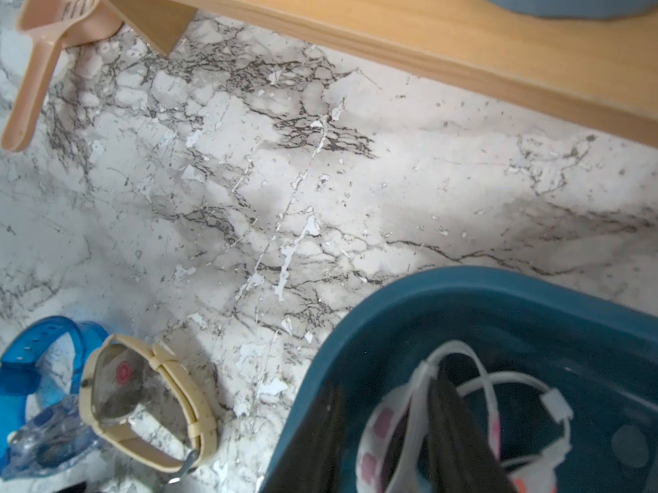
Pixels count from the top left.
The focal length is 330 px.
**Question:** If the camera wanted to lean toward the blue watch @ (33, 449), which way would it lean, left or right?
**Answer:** Left

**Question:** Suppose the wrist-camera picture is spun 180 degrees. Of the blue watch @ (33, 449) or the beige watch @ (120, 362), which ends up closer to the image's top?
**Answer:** The blue watch

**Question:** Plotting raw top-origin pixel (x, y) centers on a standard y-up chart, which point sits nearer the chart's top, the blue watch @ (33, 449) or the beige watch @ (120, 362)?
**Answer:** The blue watch

